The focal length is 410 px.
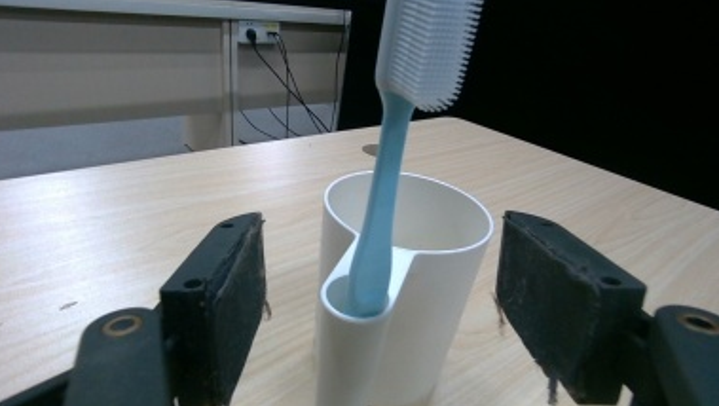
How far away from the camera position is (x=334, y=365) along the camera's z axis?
126 mm

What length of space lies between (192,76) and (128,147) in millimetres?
626

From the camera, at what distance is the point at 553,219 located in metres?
0.41

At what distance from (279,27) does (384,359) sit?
1552 millimetres

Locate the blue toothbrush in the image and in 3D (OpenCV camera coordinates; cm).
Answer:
(380, 202), at (0.5, 0.0, 10.1)

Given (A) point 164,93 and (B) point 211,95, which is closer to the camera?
(A) point 164,93

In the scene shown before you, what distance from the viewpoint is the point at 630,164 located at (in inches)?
35.01

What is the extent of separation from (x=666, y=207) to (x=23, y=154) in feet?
6.53

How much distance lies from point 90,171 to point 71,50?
1077mm

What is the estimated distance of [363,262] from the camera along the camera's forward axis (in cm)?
11.0

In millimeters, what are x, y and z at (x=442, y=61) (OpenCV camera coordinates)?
(15, -26, 76)

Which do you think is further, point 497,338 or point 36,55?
point 36,55

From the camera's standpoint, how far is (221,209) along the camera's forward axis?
0.35 m

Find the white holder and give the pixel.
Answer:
[405, 296]

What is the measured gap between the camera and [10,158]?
60.56 inches

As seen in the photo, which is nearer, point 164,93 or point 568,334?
point 568,334

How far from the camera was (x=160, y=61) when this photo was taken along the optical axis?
1.33m

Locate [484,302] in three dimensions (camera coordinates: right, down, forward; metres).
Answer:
(0.085, 0.068, 0.281)

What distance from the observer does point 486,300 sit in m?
0.28
